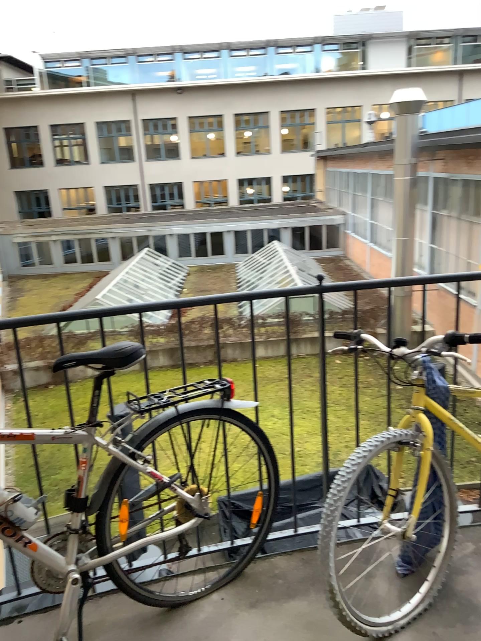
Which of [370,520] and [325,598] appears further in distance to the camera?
[370,520]

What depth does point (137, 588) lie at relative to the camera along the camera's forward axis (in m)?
1.83

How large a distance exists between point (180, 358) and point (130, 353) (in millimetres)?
257

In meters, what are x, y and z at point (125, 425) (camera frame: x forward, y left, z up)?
(1.64, 0.35, -0.35)

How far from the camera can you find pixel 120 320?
5.82 feet

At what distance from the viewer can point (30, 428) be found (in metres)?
1.57

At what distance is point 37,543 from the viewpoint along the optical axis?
1598 mm

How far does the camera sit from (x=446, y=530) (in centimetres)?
187

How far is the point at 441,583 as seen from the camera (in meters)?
1.84

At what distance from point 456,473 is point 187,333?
107 centimetres

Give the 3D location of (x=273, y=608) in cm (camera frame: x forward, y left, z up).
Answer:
(176, -11, -98)

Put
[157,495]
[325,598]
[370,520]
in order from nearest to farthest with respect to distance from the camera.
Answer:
1. [325,598]
2. [157,495]
3. [370,520]

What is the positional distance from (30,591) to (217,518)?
2.12ft

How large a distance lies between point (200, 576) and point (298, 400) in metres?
0.71

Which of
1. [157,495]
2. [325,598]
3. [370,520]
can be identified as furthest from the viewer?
[370,520]

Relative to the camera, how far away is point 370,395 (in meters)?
2.04

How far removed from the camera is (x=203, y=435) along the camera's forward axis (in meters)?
1.90

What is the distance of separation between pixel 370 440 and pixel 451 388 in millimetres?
364

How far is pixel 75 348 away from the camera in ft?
5.54

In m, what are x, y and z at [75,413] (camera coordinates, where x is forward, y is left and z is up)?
(1.60, 0.49, -0.30)

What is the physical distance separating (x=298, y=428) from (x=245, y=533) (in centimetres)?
42
